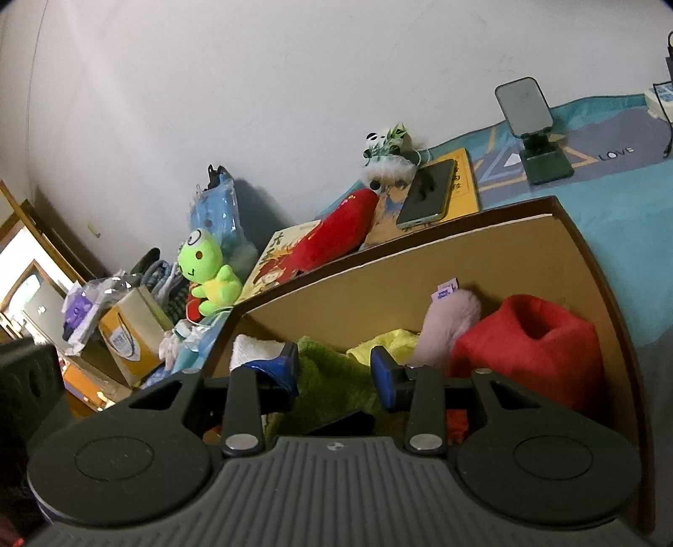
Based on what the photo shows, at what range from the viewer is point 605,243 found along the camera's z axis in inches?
8.42

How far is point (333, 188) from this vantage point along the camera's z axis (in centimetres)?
65.5

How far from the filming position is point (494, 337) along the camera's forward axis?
137mm

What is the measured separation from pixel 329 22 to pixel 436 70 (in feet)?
0.638

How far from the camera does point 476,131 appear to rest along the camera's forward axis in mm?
465

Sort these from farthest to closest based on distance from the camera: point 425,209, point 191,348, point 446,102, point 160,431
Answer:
point 191,348
point 446,102
point 425,209
point 160,431

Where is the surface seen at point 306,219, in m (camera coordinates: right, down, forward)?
(-0.074, -0.137, 0.742)

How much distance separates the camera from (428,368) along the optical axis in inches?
3.90

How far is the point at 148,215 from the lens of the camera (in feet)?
3.101

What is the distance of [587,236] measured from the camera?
235 mm

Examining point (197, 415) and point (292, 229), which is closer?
point (197, 415)

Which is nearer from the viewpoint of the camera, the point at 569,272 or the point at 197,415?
the point at 197,415

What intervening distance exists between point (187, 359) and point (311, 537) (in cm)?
60.8

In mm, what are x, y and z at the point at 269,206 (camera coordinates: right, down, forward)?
(-167, -171, 751)

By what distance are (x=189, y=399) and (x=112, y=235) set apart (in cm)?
147.5

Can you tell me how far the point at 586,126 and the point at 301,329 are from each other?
1.699 feet

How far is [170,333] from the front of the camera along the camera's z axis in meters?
0.619

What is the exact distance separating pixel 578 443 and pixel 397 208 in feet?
1.488

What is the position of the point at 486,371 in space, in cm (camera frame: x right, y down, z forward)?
(4.9, 3.2, 9.2)

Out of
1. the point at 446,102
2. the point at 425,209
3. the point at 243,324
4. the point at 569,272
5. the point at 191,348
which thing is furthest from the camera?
the point at 191,348

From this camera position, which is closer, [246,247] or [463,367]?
[463,367]

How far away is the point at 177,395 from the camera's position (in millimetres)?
76

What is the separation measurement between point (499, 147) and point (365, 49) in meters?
0.277
